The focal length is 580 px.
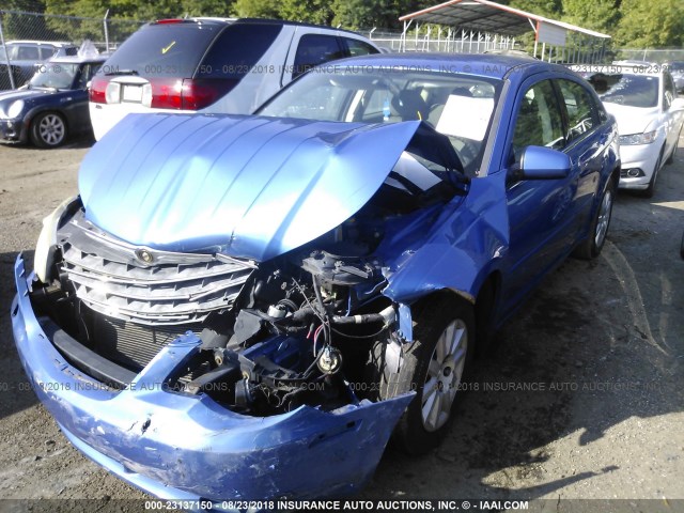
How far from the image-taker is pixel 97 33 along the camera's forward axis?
20.5 meters

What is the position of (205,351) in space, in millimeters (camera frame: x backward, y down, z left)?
(-2174, 356, 513)

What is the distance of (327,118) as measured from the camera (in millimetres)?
3691

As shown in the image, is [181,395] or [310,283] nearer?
[181,395]

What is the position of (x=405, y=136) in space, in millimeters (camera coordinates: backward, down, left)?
(-2512, -523, -277)

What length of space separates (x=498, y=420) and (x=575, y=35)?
22910mm

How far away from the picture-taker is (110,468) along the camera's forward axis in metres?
2.20

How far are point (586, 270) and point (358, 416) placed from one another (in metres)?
3.80

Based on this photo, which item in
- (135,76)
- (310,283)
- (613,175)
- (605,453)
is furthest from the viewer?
(135,76)

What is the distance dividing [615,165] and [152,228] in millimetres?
4362

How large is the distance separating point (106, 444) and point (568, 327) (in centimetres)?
318

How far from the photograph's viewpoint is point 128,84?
6820 millimetres

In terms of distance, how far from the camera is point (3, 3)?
40938 mm

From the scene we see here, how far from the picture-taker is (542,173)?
303cm

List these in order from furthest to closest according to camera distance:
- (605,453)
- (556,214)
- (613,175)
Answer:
(613,175)
(556,214)
(605,453)

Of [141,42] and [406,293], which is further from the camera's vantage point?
[141,42]

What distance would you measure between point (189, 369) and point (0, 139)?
9519 mm

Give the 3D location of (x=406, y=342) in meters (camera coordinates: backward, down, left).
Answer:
(-2.34, 0.35, -0.26)

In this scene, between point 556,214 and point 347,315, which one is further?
point 556,214

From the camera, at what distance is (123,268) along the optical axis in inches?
91.7

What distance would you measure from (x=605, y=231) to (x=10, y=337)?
5052 millimetres

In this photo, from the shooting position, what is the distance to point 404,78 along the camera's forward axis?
359cm

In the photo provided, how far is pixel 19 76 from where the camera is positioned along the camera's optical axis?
536 inches
